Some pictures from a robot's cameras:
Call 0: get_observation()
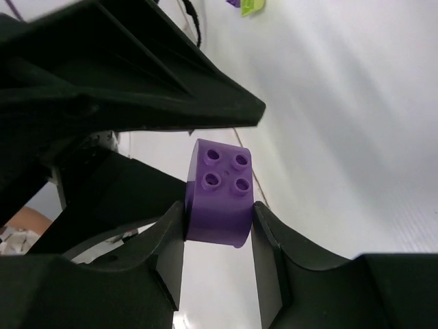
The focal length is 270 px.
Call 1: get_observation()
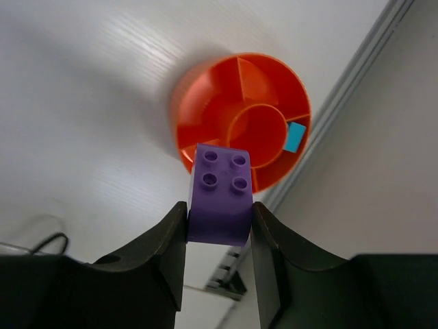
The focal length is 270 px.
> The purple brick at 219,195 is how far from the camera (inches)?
5.3 inches
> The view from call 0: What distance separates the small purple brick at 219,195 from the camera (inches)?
5.2 inches
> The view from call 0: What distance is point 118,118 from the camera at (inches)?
3.7 inches
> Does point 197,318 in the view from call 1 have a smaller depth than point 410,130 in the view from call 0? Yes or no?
no
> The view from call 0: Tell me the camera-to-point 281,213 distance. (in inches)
15.8 inches
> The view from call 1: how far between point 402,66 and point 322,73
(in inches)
5.0 inches
